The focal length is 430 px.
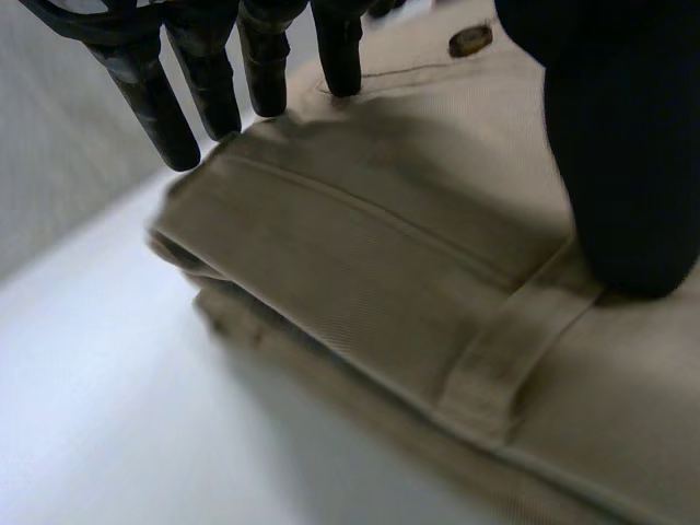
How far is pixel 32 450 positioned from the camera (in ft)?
0.679

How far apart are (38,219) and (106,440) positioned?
0.434 m

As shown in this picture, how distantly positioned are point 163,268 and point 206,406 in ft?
0.531

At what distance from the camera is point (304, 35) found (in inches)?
26.70

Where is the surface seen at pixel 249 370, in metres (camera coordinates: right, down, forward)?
(-0.043, 0.044, 0.181)

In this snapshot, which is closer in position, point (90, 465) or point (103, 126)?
point (90, 465)

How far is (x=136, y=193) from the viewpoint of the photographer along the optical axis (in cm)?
55.6

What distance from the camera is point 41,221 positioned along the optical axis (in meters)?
0.509

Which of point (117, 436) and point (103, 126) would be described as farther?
point (103, 126)

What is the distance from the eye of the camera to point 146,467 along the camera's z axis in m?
0.166

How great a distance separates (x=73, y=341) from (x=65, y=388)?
0.052 meters

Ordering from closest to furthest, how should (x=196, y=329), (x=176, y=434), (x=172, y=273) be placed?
1. (x=176, y=434)
2. (x=196, y=329)
3. (x=172, y=273)

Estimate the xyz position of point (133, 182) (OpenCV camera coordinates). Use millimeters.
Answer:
(-288, -112, 566)

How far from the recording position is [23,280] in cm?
46.1

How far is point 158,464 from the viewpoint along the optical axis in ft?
0.541

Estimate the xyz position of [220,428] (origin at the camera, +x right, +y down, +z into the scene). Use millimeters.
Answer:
(-51, 63, 166)

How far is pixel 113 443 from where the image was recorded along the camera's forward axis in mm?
185

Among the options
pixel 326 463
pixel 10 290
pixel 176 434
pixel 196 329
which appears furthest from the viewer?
pixel 10 290

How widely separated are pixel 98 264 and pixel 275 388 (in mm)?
297

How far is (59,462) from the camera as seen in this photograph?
7.51 inches

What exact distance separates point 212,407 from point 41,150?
1.576 ft

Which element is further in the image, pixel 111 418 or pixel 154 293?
pixel 154 293

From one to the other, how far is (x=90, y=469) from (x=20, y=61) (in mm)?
494
